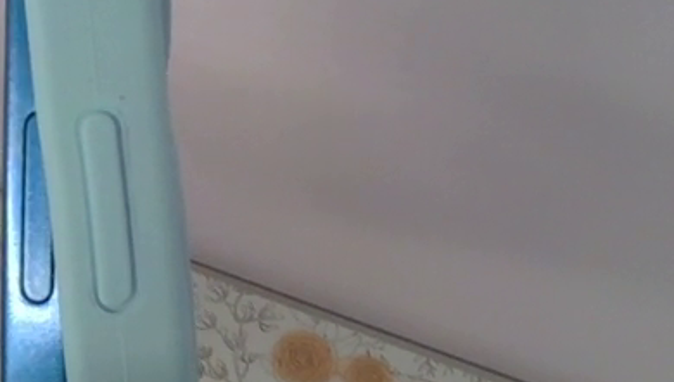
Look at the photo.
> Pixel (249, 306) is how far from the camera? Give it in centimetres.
49.0 centimetres
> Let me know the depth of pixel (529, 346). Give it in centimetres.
45.9 centimetres
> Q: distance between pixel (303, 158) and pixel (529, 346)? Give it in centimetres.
17.9 centimetres
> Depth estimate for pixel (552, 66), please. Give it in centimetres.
31.1 centimetres
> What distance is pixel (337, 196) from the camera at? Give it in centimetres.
41.1 centimetres
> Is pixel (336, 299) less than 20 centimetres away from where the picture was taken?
no
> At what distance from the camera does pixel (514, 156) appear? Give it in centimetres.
35.2 centimetres
